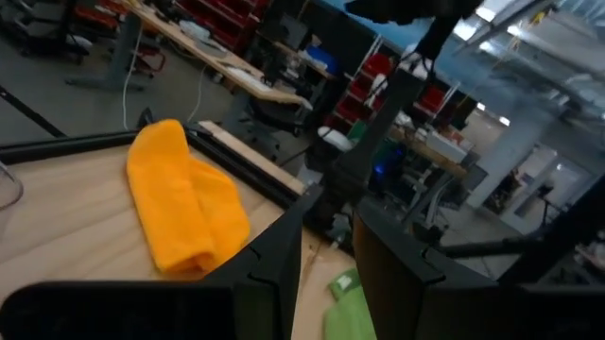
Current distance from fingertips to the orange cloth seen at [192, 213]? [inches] Roughly 14.7 inches.
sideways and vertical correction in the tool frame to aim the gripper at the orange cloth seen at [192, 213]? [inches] 6.8 inches left / 5.9 inches down.
